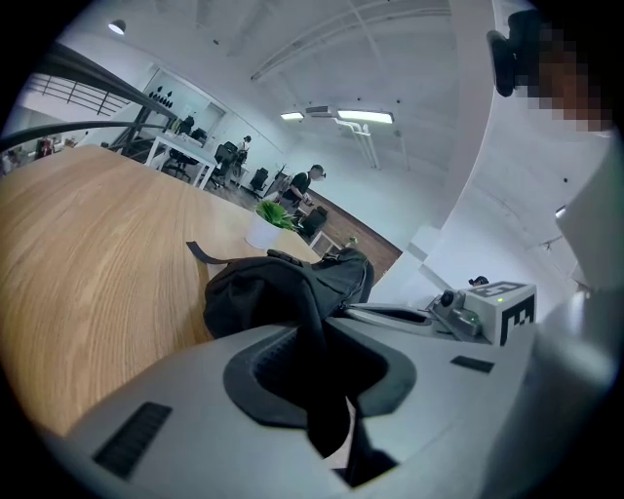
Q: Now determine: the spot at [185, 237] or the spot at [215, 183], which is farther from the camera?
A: the spot at [215, 183]
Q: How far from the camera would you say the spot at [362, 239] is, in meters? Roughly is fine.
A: about 3.2 m
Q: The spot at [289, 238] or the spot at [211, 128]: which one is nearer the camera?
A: the spot at [289, 238]
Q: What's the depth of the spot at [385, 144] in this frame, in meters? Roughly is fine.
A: about 2.7 m
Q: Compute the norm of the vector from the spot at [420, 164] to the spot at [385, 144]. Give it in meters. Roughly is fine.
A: about 0.9 m
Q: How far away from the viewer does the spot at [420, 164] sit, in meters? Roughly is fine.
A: about 2.5 m
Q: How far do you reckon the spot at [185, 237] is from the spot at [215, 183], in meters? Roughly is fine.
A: about 3.9 m
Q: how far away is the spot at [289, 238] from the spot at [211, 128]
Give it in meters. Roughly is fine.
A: about 5.7 m
